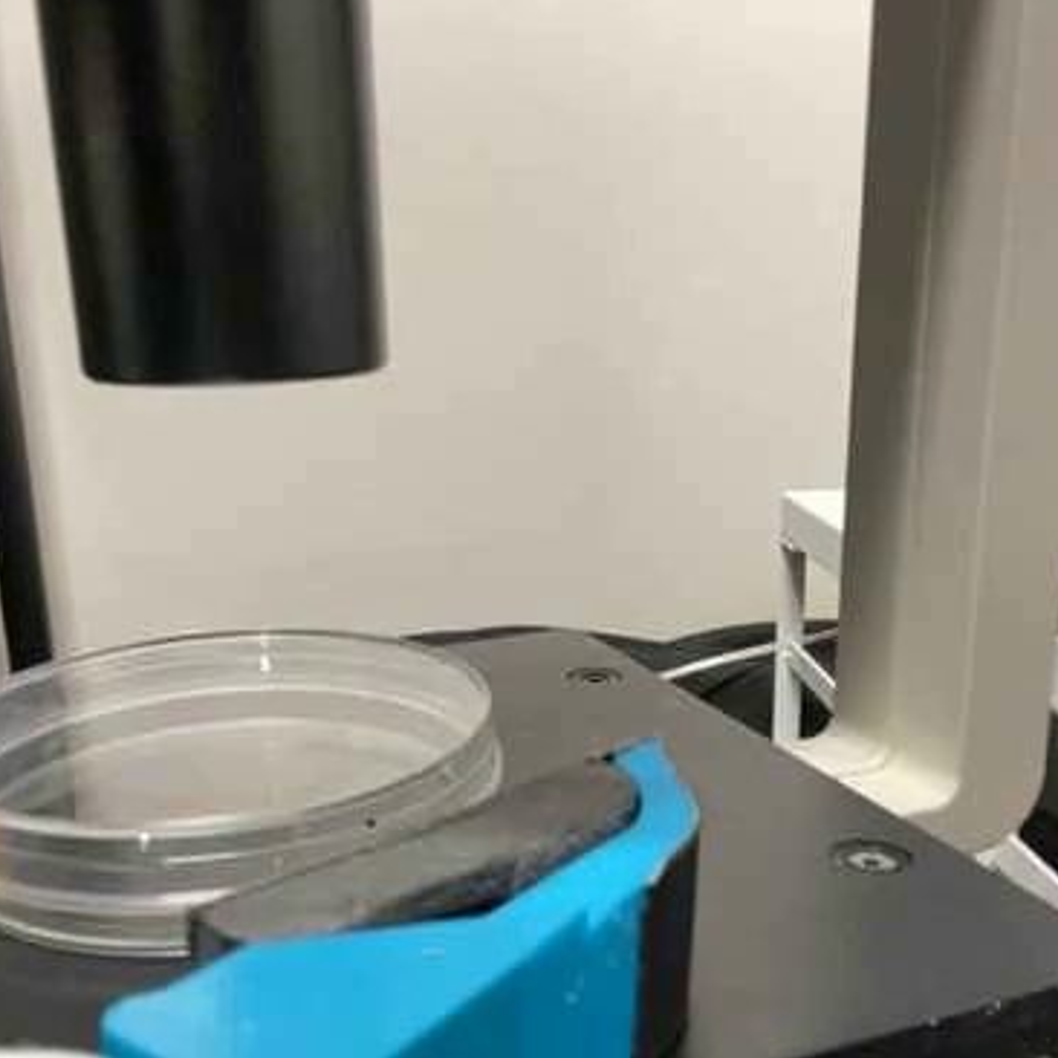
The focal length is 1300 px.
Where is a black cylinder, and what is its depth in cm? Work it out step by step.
Position in the image: (218, 183)
Opposite edges: (58, 172), (373, 158)
Span in the image = sqrt((373 - 58)^2 + (172 - 158)^2) = 315 px
Actual span: about 4.2 cm
Depth = focal length * actual span / span in the image = 1300 * 4.2 / 315 = 17.3 cm
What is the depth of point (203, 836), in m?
0.178
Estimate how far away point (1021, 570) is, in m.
0.230
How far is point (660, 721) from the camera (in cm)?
25.2
